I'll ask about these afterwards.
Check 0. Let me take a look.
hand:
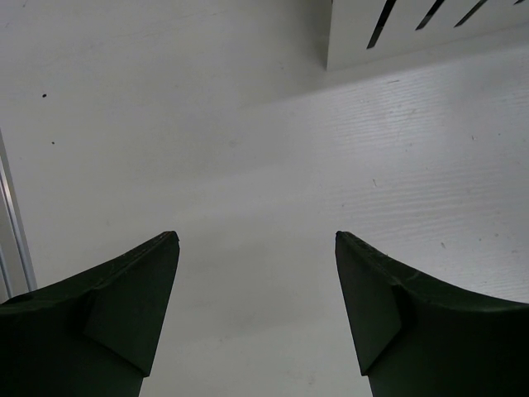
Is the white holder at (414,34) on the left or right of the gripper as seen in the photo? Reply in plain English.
Right, as far as I can tell.
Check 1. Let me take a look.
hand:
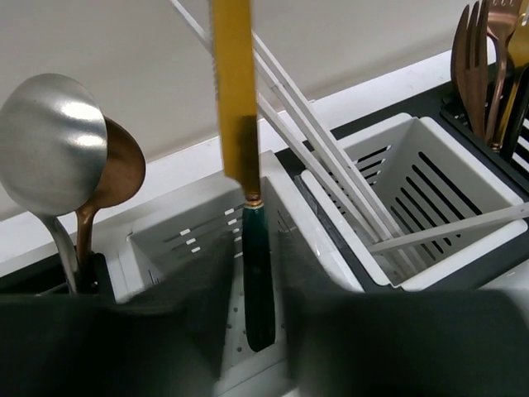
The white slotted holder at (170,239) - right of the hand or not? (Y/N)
N.
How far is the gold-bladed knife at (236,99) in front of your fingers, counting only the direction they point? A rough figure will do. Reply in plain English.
Approx. 24 mm.
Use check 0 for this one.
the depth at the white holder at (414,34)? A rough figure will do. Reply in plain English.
It's roughly 229 mm from the lens.
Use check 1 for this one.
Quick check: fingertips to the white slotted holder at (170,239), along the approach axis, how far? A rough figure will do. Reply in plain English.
It's 11 mm.
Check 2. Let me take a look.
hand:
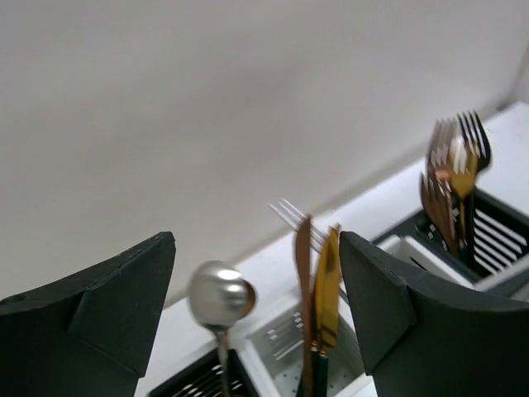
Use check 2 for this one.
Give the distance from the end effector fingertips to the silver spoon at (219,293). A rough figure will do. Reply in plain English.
102 mm, roughly.
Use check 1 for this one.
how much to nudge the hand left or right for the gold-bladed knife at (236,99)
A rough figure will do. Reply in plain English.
Probably 6 mm left.
